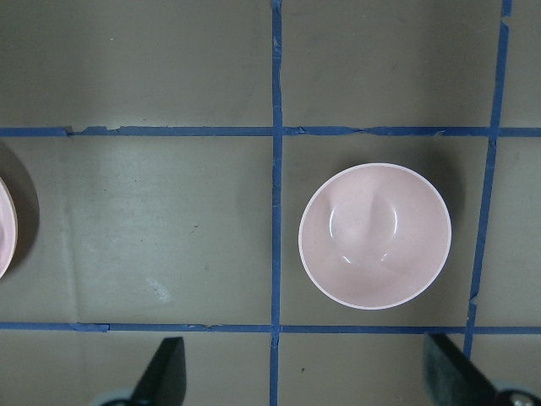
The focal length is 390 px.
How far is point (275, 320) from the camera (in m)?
0.479
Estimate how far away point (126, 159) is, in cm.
43.9
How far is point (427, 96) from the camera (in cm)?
42.1
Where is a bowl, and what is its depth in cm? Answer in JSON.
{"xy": [374, 230], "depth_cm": 45.0}
